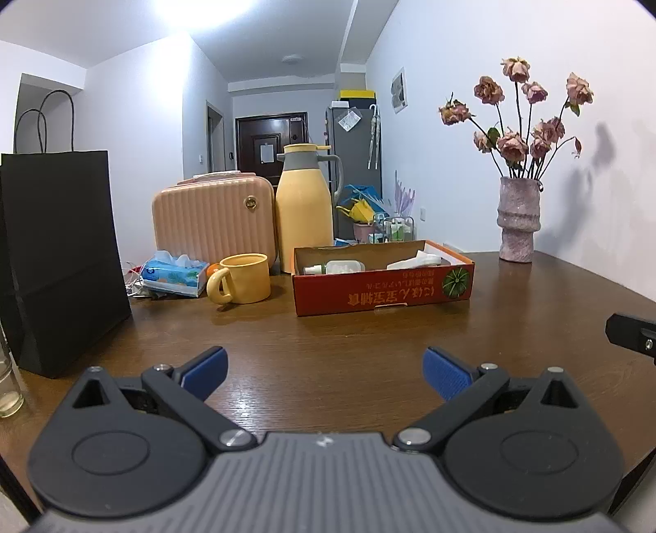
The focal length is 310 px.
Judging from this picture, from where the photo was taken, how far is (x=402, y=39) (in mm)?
1876

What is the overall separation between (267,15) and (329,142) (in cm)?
156.9

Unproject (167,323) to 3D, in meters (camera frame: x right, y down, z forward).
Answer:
(-0.281, 0.088, 0.486)

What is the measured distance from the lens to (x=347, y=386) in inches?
12.72

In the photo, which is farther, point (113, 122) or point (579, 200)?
point (113, 122)

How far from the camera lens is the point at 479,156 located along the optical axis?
4.108ft

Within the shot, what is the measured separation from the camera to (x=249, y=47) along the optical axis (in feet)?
9.355

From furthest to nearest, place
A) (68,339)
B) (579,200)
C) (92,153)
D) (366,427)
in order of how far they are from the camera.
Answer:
1. (579,200)
2. (92,153)
3. (68,339)
4. (366,427)

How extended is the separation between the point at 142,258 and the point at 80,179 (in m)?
2.785

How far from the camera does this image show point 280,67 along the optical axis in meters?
3.630

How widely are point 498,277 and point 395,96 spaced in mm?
2258

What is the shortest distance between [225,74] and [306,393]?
15.352 ft

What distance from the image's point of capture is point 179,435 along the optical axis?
55 mm

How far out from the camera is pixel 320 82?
13.483 feet

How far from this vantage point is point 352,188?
2.912 metres

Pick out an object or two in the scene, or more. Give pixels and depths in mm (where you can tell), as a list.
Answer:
- yellow thermos jug (304, 213): 696 mm
- red cardboard box (380, 289): 500 mm
- black paper bag (57, 262)
- brown table (328, 352): 395 mm
- glass (7, 386)
- peach case (213, 219): 673 mm

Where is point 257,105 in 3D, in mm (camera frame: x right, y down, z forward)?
(-1120, -2710, 4342)

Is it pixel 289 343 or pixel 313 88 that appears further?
pixel 313 88
